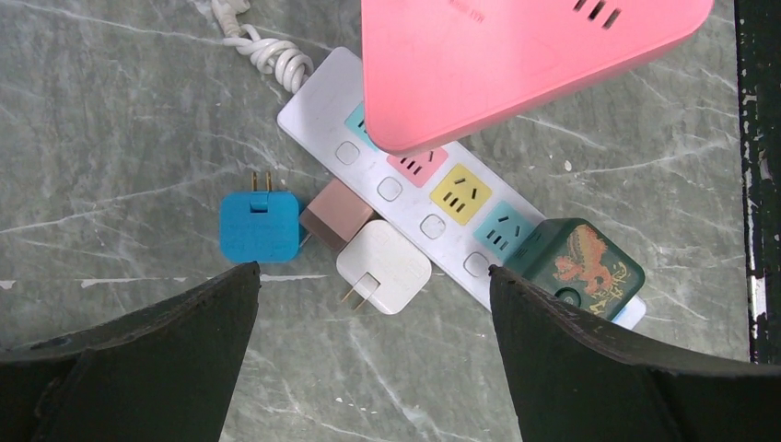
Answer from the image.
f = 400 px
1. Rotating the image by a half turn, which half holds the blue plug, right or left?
right
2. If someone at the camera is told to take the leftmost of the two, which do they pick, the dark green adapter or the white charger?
the white charger
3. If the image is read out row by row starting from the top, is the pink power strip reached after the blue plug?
no
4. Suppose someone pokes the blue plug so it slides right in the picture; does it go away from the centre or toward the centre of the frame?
toward the centre
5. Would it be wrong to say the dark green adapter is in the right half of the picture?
no
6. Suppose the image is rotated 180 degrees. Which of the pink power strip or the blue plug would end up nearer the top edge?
the blue plug
